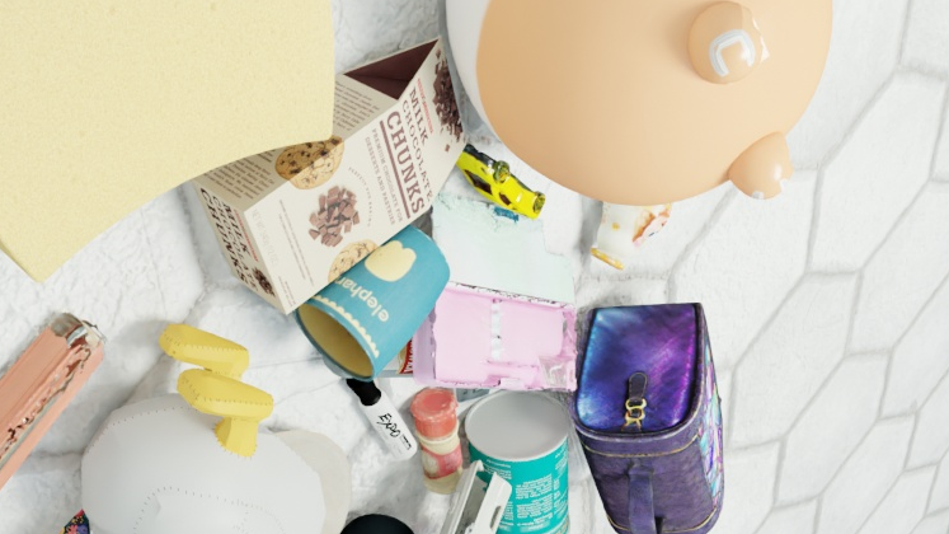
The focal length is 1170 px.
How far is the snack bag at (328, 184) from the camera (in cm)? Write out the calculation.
Endpoints: (220, 250), (453, 84)
Actual size ≈ 20.6 cm
Size in the image = √((453 - 220)² + (250 - 84)²) = 286 px
Distance = focal length · actual size / size in the image = 1170 · 20.6 / 286 = 84.3 cm
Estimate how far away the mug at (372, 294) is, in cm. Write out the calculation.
Endpoints: (319, 353), (445, 257)
Actual size ≈ 12.0 cm
Size in the image = √((445 - 319)² + (353 - 257)²) = 158 px
Distance = focal length · actual size / size in the image = 1170 · 12.0 / 158 = 88.9 cm
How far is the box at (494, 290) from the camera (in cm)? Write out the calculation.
Endpoints: (491, 204), (491, 390)
Actual size ≈ 16.1 cm
Size in the image = 390 - 204 = 186 px
Distance = focal length · actual size / size in the image = 1170 · 16.1 / 186 = 101.3 cm
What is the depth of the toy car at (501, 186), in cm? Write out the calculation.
Endpoints: (460, 154), (540, 213)
Actual size ≈ 8.3 cm
Size in the image = √((540 - 460)² + (213 - 154)²) = 99 px
Distance = focal length · actual size / size in the image = 1170 · 8.3 / 99 = 98.1 cm
